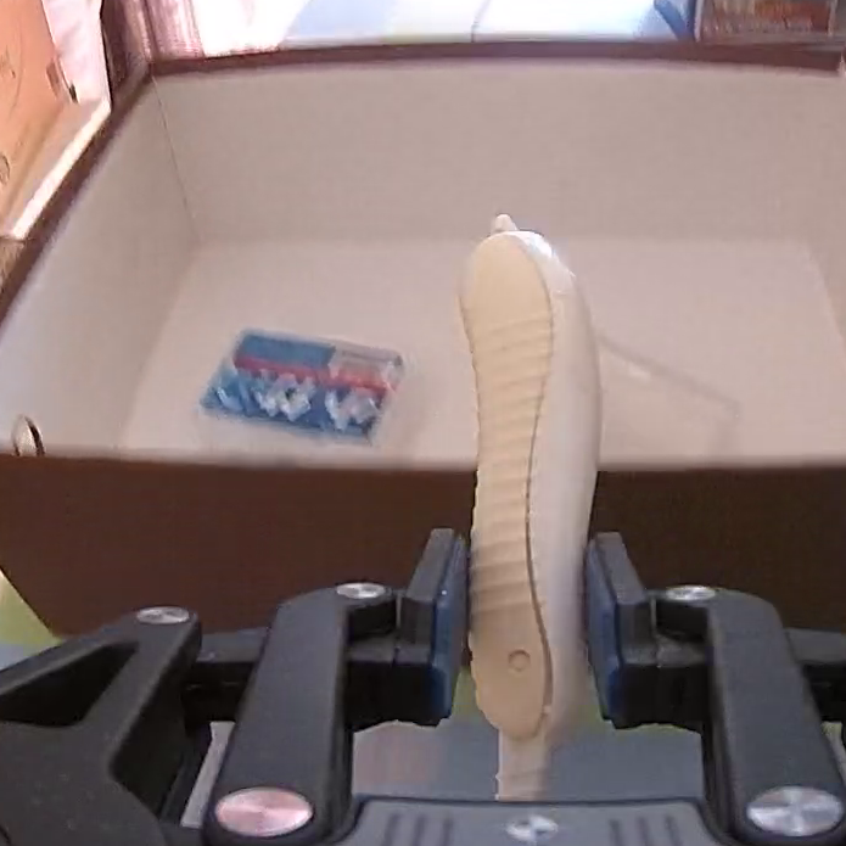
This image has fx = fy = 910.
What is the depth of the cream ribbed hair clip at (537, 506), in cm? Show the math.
Real size ≈ 2.0 cm
Edges: (473, 508), (592, 505)
Size in the image = sqrt((592 - 473)^2 + (508 - 505)^2) = 119 px
Distance from the camera = focal length * real size / size in the image = 910 * 2.0 / 119 = 15.3 cm
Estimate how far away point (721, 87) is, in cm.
41.5
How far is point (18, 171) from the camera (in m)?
1.113
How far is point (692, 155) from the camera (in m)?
0.441
